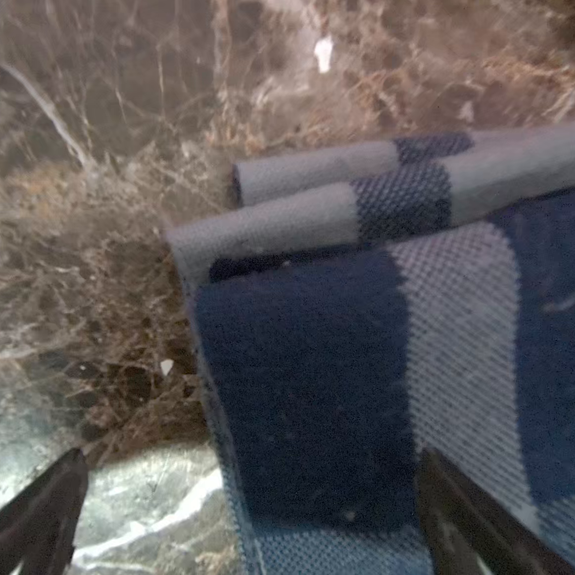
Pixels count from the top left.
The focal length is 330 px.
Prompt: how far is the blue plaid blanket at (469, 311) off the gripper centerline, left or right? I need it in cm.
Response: 5.9 to the right

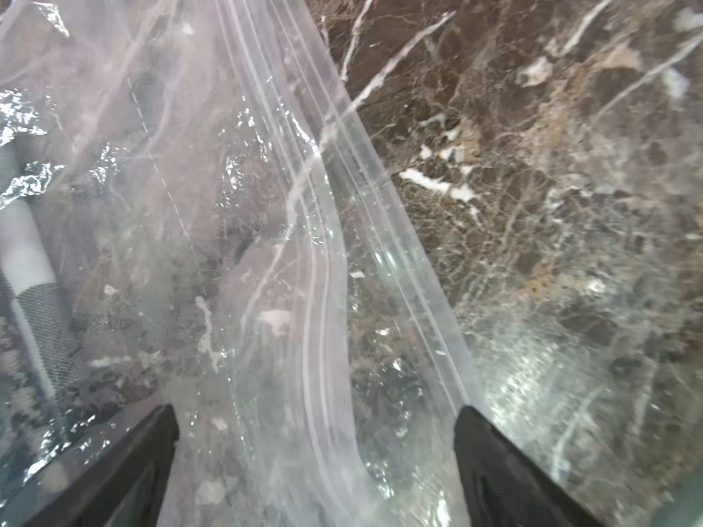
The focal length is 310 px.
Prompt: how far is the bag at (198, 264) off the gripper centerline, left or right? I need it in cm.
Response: 7.5 to the left

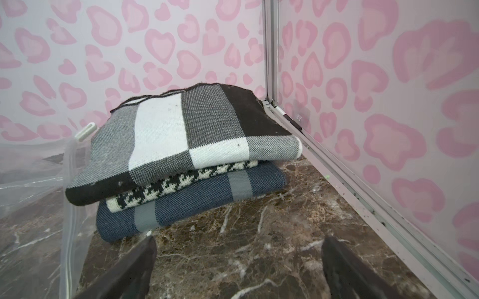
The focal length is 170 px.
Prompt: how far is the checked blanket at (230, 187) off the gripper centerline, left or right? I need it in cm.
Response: 1.3 to the left

